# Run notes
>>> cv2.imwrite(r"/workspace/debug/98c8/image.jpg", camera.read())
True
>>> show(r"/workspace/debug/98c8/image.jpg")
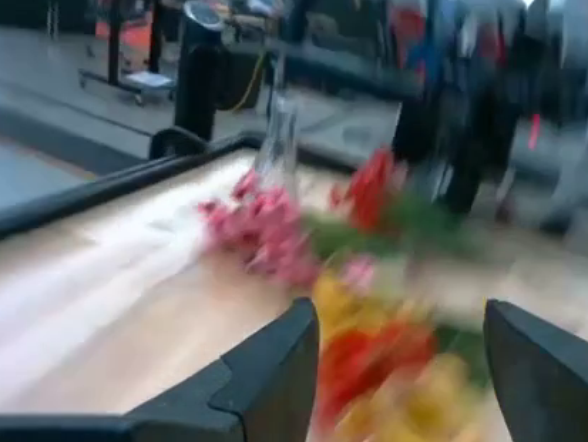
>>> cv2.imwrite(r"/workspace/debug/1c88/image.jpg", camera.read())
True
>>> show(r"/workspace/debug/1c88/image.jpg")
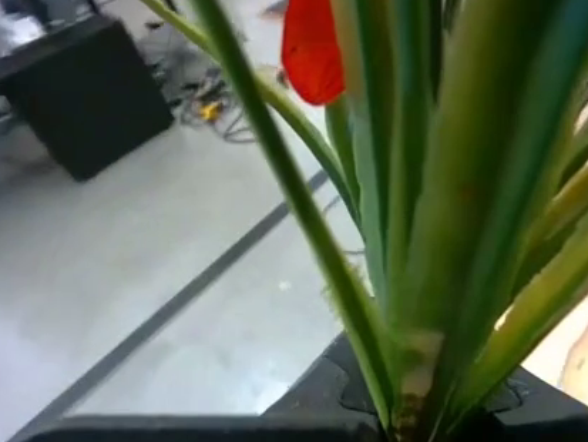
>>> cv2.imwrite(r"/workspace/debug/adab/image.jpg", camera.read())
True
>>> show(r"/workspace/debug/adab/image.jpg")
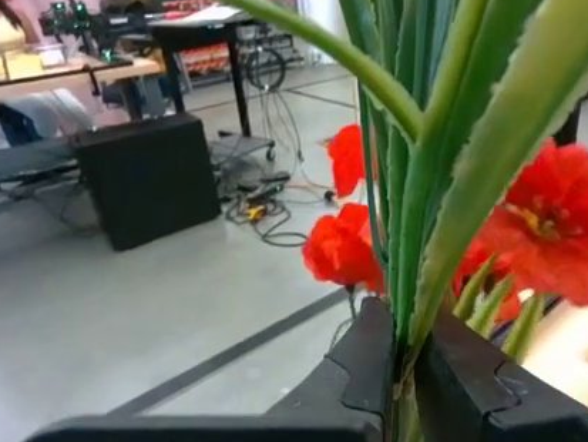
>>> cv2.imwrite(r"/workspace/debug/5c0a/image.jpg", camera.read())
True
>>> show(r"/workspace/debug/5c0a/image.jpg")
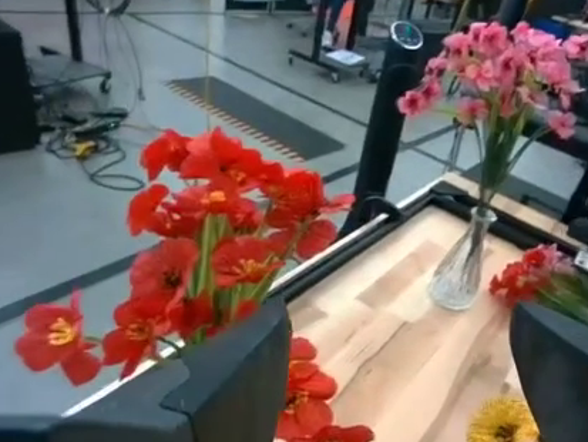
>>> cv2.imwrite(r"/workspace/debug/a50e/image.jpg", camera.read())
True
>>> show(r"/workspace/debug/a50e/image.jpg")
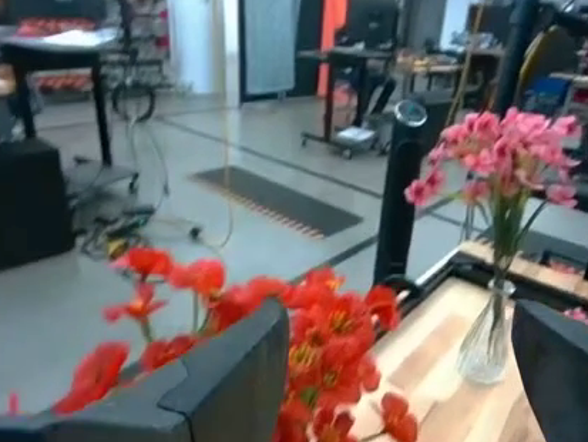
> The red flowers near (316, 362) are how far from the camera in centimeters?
22.4 cm
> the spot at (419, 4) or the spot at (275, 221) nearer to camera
The spot at (275, 221)
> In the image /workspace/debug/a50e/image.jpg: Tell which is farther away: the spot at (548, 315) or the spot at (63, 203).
The spot at (63, 203)
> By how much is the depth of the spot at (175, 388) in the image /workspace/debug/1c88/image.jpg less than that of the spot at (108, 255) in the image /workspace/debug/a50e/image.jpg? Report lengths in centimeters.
120.4 cm
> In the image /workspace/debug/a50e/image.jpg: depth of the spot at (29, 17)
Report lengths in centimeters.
282.3 cm
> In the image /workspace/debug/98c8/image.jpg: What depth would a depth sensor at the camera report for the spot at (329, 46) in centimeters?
115.2 cm
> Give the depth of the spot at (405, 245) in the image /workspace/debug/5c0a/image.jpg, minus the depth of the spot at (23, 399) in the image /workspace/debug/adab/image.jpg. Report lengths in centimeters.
-93.5 cm
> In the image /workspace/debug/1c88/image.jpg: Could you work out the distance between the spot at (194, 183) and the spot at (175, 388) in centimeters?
103.1 cm
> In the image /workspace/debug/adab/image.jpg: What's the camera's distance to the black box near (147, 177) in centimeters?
244.9 cm
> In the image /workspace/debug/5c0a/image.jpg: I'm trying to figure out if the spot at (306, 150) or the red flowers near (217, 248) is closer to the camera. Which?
The red flowers near (217, 248)
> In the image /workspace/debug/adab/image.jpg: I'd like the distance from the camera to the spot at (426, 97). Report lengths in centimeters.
8.3 cm
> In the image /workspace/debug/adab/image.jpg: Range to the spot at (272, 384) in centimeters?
156.6 cm
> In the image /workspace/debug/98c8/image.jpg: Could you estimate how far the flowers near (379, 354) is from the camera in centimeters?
29.3 cm
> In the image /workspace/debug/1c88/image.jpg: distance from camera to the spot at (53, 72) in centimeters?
218.3 cm
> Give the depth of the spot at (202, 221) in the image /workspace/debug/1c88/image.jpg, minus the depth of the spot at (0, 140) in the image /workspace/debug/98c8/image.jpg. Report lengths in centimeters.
-88.7 cm
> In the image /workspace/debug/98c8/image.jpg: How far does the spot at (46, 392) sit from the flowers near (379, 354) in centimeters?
19.7 cm
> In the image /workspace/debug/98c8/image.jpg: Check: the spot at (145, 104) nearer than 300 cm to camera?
No
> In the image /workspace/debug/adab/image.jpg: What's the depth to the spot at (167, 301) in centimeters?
208.9 cm
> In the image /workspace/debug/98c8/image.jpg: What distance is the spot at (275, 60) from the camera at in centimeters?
112.8 cm
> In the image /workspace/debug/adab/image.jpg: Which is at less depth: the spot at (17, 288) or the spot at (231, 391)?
The spot at (231, 391)
